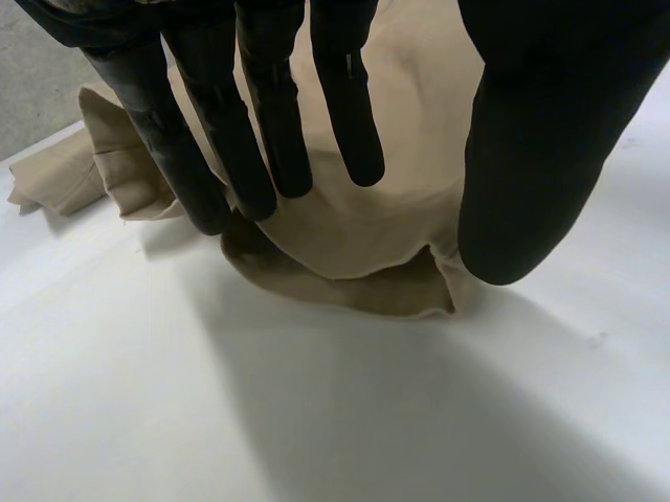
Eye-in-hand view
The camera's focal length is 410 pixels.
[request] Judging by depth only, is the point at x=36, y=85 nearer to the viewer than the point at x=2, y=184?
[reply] No.
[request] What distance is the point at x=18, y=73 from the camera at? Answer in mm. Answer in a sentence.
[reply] The distance from the camera to the point at x=18, y=73 comes out to 603 mm.
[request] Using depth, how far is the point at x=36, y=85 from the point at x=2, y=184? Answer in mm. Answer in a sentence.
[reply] The estimated distance from the point at x=2, y=184 to the point at x=36, y=85 is 186 mm.
